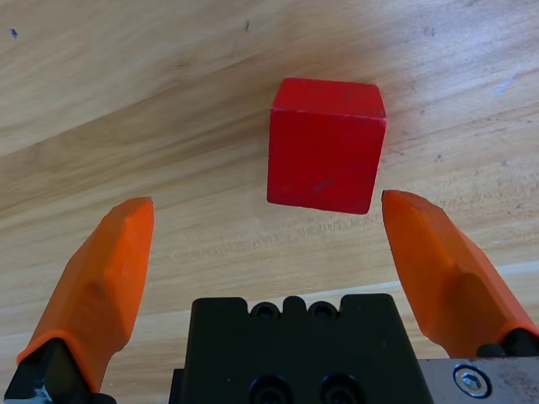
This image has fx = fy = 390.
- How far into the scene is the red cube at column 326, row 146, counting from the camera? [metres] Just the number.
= 0.136
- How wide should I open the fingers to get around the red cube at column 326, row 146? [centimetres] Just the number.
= 3.9
